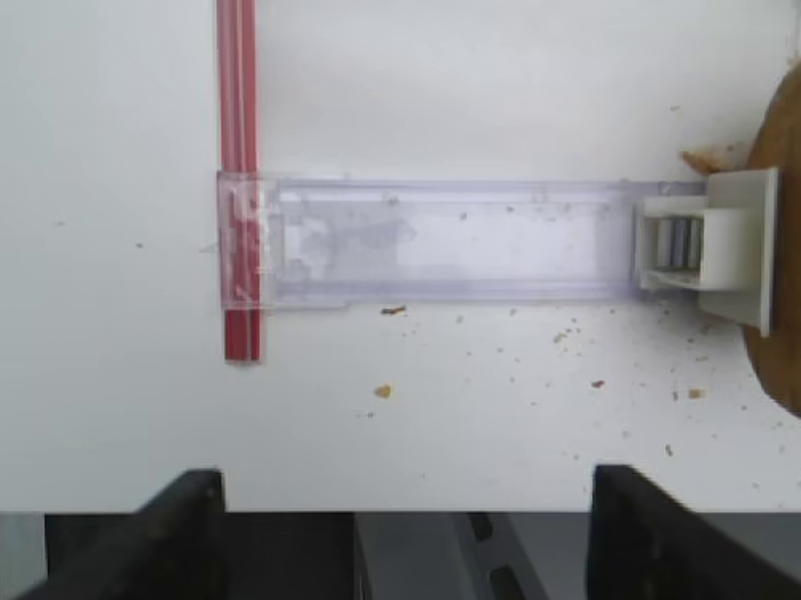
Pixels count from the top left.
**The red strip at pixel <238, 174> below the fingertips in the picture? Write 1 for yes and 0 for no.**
0.

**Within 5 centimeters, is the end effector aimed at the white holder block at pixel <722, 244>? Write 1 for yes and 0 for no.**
0

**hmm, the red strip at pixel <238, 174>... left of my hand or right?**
Left!

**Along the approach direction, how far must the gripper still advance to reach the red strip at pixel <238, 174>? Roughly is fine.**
12 centimeters.

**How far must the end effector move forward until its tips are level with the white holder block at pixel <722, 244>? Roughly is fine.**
8 centimeters or so.

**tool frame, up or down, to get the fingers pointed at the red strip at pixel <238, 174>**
Go up.

